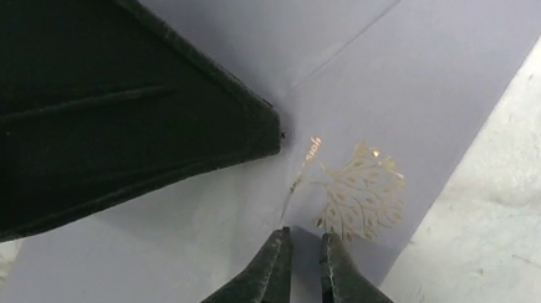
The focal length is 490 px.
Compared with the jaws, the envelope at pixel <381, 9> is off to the right.
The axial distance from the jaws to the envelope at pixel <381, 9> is 5.0 centimeters.
